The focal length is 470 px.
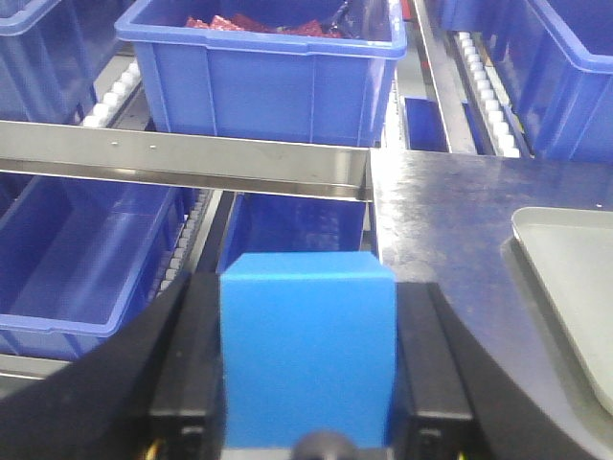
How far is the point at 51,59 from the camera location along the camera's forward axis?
0.66 m

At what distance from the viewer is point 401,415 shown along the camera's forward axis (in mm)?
86

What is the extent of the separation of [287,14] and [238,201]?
1.455 ft

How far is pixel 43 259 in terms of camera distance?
3.860 ft

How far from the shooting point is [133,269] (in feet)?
3.20

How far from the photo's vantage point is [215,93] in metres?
0.62

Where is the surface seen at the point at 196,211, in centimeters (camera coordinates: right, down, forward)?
(-28.0, 0.5, 136.7)

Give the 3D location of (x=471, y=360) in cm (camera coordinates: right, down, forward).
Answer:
(3.4, 2.9, 9.0)

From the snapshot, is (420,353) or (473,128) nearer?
(420,353)

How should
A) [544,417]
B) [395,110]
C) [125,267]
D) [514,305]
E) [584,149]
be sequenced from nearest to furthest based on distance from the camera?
[544,417], [514,305], [584,149], [395,110], [125,267]

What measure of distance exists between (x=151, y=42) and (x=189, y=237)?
0.79 metres

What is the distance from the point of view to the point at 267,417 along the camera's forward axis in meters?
0.10

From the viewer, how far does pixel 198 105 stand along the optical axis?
0.64 meters

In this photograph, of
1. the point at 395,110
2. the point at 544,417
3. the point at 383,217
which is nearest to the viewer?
the point at 544,417

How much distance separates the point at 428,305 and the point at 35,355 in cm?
106.6

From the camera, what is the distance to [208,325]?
3.92 inches

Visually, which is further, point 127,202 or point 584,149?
point 127,202

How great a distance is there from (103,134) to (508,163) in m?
0.55

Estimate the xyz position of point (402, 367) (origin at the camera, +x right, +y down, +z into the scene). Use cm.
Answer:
(2.1, 3.0, 9.1)

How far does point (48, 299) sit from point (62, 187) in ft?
1.02

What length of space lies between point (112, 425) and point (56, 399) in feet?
0.04

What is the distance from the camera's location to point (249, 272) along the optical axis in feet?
0.32
